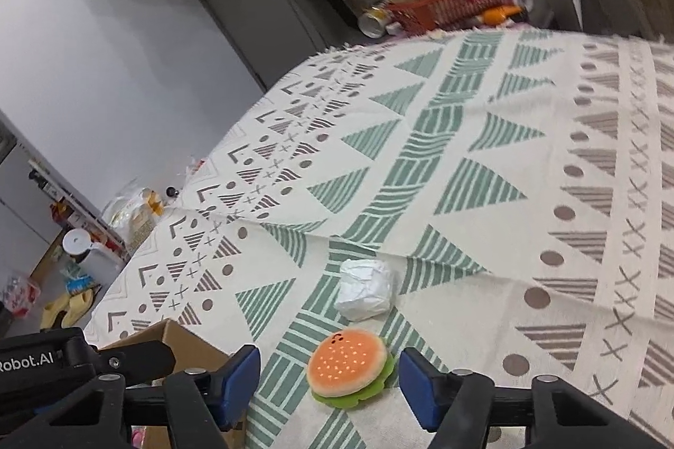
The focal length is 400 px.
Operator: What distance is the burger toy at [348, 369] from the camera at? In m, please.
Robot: 0.248 metres
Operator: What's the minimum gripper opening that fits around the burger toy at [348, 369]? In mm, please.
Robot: 58 millimetres
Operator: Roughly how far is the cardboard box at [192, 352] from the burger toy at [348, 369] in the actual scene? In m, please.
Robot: 0.116 metres
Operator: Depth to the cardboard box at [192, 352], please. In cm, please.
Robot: 27.4 centimetres
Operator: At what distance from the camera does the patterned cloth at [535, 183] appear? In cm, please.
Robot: 29.2 centimetres
